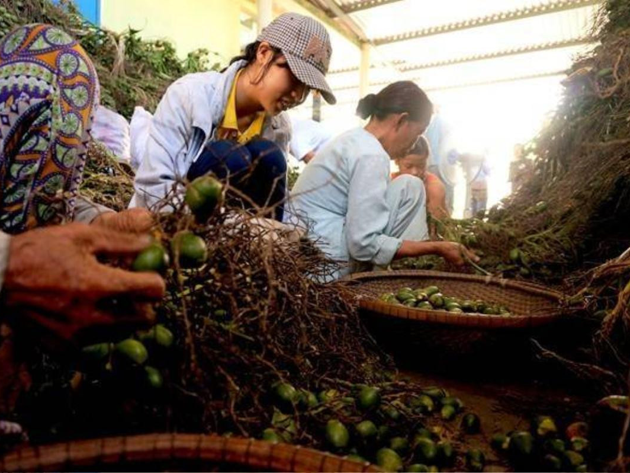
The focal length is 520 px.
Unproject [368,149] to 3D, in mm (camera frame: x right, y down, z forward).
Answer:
(313, -512, 3029)

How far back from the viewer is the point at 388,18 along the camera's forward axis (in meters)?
7.63

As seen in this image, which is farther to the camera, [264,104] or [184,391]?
[264,104]

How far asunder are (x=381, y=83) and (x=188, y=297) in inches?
409

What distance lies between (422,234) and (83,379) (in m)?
2.79

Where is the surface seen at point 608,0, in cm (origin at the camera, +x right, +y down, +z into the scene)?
(180, -144, 321)

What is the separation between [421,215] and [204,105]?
1791 millimetres

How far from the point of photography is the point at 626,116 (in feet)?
7.88

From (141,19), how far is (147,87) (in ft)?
6.28

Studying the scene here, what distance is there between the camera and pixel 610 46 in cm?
269

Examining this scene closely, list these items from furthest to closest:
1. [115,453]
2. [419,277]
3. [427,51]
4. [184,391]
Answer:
[427,51] > [419,277] > [184,391] > [115,453]

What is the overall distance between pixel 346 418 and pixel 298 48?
5.30 feet

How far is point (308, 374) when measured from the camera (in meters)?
1.46

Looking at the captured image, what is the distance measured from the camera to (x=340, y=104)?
12.6 metres

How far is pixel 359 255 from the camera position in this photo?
10.0 ft

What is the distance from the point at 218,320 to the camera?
4.06 ft

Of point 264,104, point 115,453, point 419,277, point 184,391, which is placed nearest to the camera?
point 115,453

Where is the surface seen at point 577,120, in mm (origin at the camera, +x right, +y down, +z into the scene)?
(1582, -703, 3156)

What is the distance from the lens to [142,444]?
0.87 meters

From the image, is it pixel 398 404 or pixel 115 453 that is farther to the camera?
pixel 398 404

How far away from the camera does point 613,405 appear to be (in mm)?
1196

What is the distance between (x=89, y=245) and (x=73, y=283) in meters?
0.07
